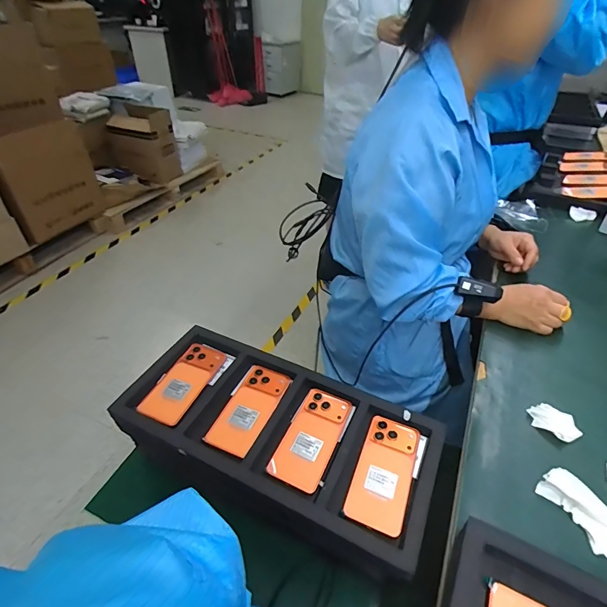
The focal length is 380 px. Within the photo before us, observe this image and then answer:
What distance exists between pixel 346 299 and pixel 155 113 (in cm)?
194.4

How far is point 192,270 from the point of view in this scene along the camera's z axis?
7.196 ft

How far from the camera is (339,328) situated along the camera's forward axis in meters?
0.90

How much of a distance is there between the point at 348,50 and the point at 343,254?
0.89 metres

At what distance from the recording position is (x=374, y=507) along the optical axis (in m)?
0.51

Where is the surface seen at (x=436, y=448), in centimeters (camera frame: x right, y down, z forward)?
(19.9, 21.6, 56.9)

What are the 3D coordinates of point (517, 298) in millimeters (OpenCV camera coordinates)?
(363, -9, 646)

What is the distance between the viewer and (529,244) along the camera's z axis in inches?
30.64

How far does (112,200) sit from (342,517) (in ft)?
7.10

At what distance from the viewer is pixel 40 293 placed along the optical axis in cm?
170.6

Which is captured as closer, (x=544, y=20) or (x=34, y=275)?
(x=544, y=20)

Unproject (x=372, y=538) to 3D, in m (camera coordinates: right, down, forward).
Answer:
(0.087, 0.295, 0.479)

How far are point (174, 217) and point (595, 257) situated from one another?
2.16 metres

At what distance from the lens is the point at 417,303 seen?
2.156 ft

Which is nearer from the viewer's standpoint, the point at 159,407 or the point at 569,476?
the point at 569,476

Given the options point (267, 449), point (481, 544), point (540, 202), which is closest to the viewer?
point (481, 544)

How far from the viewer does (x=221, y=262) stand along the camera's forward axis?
227.1cm

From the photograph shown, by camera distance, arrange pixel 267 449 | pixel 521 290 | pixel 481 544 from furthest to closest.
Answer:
pixel 521 290
pixel 267 449
pixel 481 544

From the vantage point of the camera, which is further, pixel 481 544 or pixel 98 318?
pixel 98 318

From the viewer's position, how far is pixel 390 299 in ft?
2.15

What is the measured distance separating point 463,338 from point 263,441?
530mm

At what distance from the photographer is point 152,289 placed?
201.7cm

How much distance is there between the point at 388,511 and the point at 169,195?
232.9 cm
